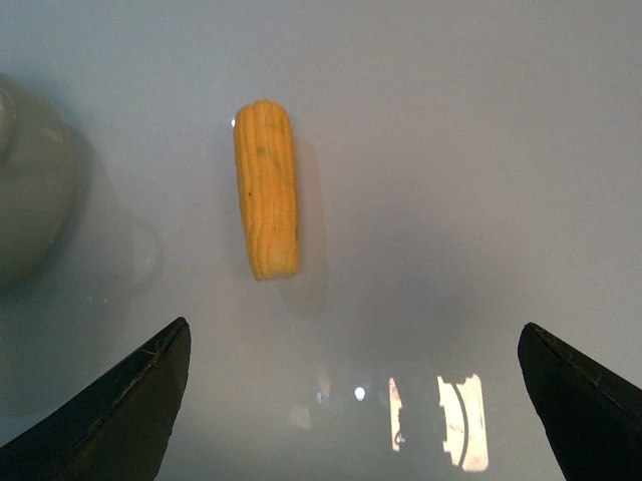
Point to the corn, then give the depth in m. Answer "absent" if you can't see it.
(x=268, y=191), 0.313m
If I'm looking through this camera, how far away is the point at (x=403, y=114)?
Approximately 0.373m.
